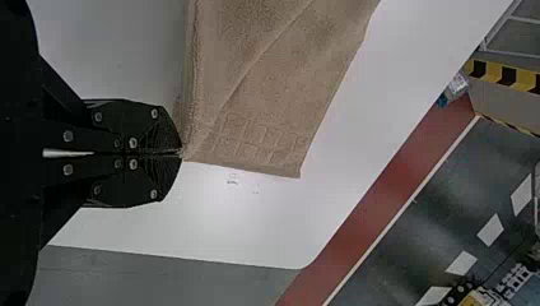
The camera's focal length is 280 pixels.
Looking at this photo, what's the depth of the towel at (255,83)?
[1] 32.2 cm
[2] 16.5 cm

[1]

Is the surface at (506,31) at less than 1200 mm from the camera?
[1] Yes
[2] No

[2]

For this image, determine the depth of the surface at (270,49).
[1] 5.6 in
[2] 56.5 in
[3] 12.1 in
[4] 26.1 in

[3]

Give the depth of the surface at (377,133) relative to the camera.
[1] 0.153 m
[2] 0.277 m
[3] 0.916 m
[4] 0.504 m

[4]

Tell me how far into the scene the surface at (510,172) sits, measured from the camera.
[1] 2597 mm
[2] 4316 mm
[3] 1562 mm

[2]

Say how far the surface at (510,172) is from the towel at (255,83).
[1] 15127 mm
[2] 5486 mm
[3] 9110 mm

[2]

